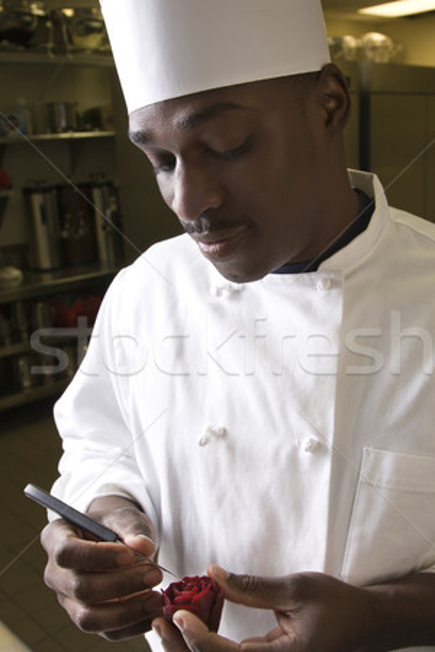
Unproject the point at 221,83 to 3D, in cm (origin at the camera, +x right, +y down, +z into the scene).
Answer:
(0, -27, 74)

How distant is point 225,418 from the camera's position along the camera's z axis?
88 centimetres

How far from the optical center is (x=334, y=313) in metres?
0.85

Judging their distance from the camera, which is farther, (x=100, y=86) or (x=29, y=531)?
(x=100, y=86)

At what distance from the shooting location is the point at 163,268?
1.06 meters

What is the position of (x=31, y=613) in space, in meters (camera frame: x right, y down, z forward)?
(-0.67, 1.03, 2.39)

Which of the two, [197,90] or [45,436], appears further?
[45,436]

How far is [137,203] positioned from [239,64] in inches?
159

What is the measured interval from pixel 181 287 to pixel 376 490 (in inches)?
16.5

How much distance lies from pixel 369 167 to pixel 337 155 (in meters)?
4.18

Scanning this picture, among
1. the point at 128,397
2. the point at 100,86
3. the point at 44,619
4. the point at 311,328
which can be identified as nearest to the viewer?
the point at 311,328

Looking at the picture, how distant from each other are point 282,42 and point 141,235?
397cm

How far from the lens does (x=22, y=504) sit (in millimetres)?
3090

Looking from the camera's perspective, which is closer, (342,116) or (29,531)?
(342,116)

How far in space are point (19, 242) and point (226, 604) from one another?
3.95 meters

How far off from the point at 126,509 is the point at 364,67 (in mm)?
4440

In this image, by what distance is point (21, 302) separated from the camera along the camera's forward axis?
4088 millimetres

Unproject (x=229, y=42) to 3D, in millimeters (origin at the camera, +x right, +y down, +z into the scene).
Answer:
(14, -320, 768)

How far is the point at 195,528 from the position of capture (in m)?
0.90

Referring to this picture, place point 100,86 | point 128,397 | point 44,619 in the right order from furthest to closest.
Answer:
point 100,86 > point 44,619 > point 128,397

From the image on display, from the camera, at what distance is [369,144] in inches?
188

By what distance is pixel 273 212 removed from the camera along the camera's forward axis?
2.45ft

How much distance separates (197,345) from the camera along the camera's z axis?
3.15 ft
